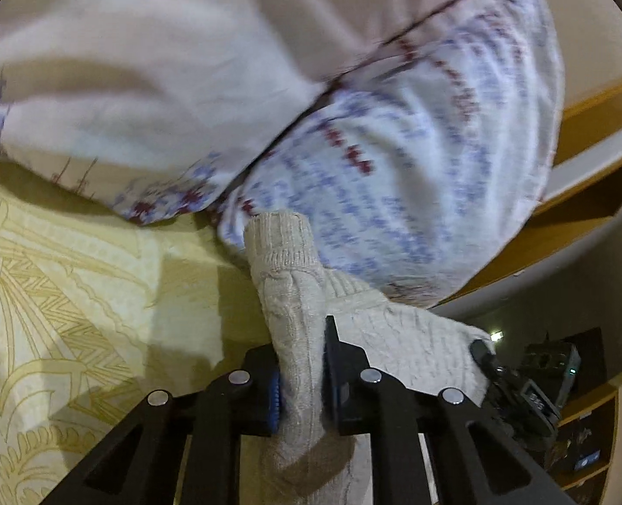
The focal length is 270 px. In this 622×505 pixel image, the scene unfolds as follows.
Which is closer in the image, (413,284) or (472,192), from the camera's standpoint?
(472,192)

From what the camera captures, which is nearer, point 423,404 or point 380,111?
point 423,404

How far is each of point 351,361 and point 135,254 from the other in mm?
115

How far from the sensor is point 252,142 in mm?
124

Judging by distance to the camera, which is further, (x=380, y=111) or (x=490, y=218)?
(x=490, y=218)

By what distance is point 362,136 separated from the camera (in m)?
0.131

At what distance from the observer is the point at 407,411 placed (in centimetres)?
6.3

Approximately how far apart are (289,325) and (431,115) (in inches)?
5.35

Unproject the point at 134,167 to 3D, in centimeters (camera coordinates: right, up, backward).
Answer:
(-6.9, 3.4, -8.5)

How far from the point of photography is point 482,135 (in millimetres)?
140

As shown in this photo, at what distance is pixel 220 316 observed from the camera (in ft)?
0.483

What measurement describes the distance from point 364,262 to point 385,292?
74 millimetres

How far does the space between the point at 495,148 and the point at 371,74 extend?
107mm

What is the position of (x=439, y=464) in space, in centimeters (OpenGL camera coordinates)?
(3.7, -6.0, -5.1)

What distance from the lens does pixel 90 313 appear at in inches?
3.45

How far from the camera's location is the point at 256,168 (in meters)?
0.146

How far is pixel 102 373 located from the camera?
0.082m
